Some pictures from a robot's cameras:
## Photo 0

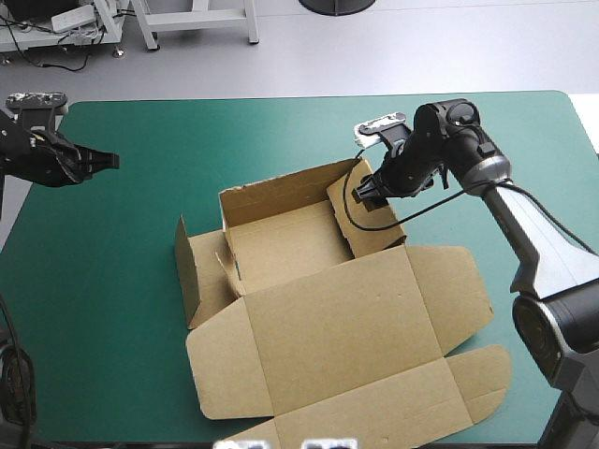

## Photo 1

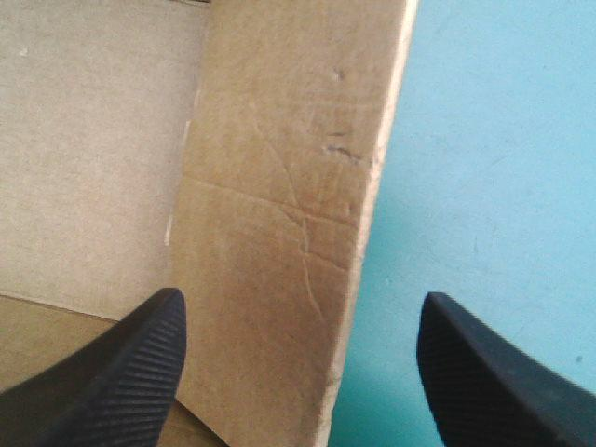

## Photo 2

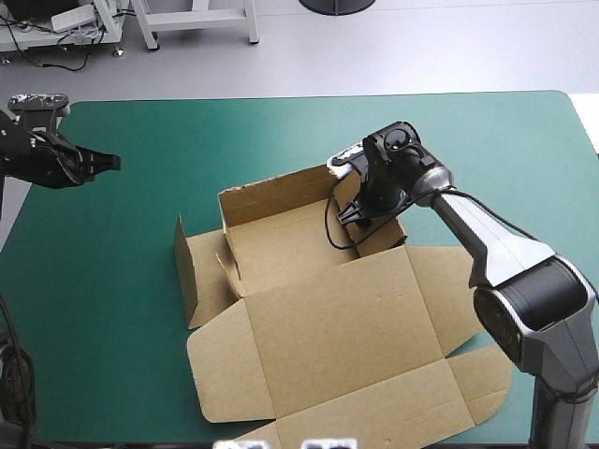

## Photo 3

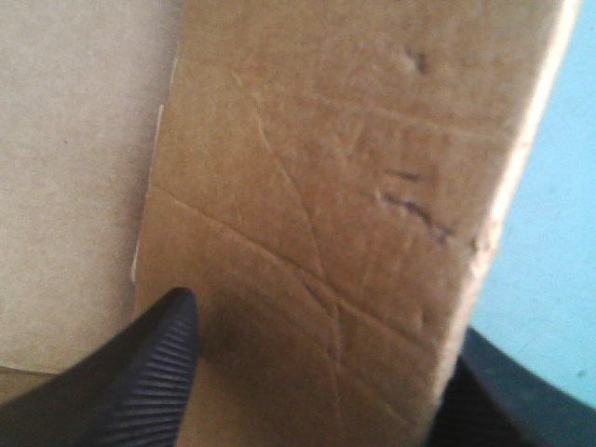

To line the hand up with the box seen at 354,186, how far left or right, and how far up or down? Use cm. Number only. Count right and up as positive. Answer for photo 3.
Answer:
(1.1, 4.3)
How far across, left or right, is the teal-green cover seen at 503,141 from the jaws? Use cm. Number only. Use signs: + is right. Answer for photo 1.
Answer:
9.8
